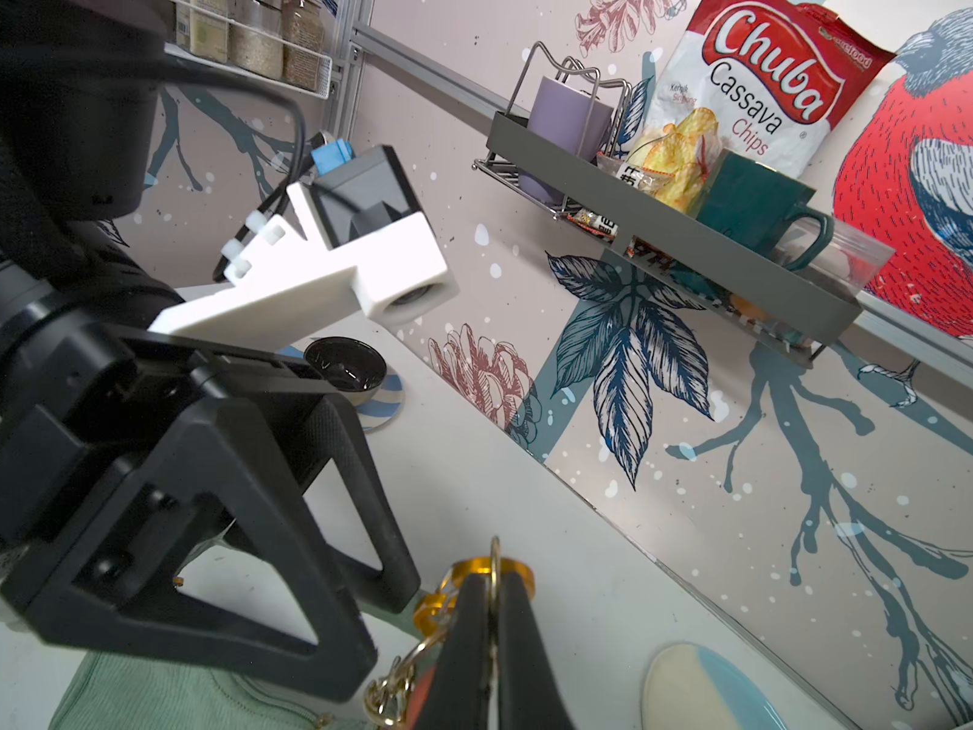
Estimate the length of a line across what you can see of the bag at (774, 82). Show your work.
Physical span ≈ 17.3 cm
Edges: (672, 55), (852, 103)
Span in pixels = √((852 − 672)² + (103 − 55)²) = 186 px
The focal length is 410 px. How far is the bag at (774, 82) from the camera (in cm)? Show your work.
Distance = focal length × physical span ÷ span in pixels = 410 × 17.3 ÷ 186 = 38.1 cm
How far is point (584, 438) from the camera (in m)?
0.689
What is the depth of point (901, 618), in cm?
51.9
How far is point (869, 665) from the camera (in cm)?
54.8
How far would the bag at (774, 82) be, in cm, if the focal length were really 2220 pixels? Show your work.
Distance = focal length × physical span ÷ span in pixels = 2220 × 17.3 ÷ 186 = 206.5 cm
